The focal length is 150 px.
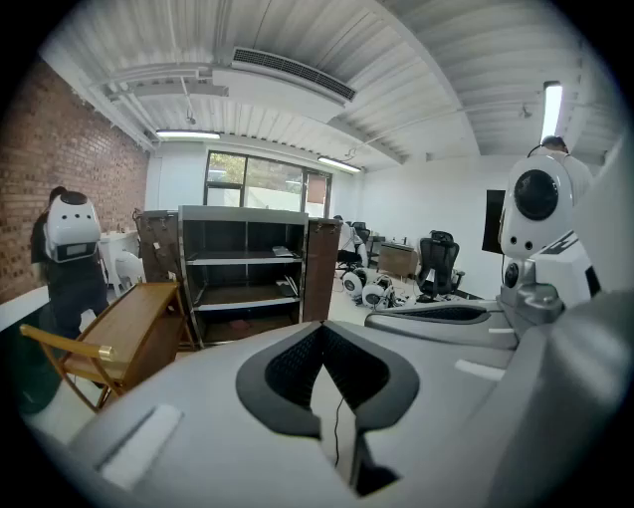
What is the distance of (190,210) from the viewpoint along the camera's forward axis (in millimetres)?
637

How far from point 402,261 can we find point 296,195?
10.800 ft

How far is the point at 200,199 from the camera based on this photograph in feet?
9.278

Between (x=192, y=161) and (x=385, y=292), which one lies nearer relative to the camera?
(x=385, y=292)

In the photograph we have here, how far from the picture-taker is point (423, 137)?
2.074 m

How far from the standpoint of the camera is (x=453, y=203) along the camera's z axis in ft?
7.664

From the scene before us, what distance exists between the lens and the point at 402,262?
299.9cm

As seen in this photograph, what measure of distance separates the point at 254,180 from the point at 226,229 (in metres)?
3.046

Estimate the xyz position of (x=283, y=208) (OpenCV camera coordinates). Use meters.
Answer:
(-0.951, -1.270, 4.042)

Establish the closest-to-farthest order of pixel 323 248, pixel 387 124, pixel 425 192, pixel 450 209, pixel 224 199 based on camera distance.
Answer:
pixel 323 248 < pixel 387 124 < pixel 450 209 < pixel 425 192 < pixel 224 199

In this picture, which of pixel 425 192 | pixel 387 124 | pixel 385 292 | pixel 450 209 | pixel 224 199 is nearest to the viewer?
pixel 385 292

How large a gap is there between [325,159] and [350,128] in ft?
2.882

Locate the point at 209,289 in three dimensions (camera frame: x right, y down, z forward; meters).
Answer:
(-0.841, 0.282, 1.019)

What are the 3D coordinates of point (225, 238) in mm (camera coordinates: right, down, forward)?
(-753, -124, 1120)

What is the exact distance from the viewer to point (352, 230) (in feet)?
8.953

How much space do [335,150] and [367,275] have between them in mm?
3236

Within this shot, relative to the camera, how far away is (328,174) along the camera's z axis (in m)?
4.419

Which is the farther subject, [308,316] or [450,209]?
[450,209]

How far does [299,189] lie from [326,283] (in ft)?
12.111

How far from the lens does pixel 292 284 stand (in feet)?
3.647

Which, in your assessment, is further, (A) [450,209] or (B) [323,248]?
(A) [450,209]

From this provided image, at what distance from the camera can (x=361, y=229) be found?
3.041m

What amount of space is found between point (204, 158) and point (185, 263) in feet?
11.477
